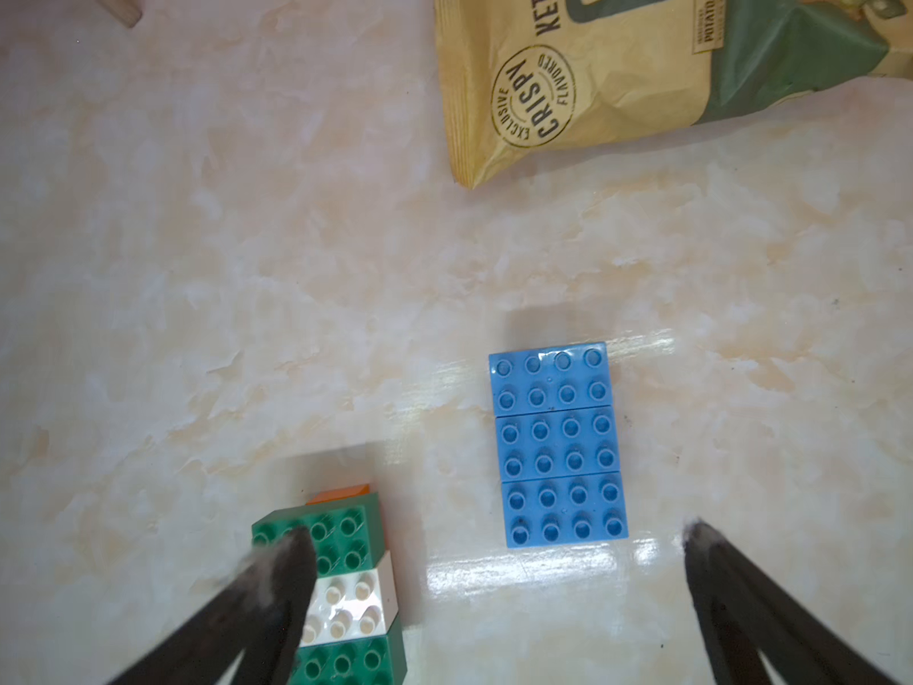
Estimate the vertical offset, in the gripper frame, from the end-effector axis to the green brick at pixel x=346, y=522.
For the arm to point straight at the green brick at pixel x=346, y=522, its up/down shift in the gripper's own frame is 88 mm down.
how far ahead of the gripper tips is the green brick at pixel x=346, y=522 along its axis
The green brick at pixel x=346, y=522 lies ahead of the gripper tips, along the gripper axis, by 79 mm.
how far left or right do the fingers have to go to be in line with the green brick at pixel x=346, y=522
To be in line with the green brick at pixel x=346, y=522, the fingertips should slide 80 mm left.
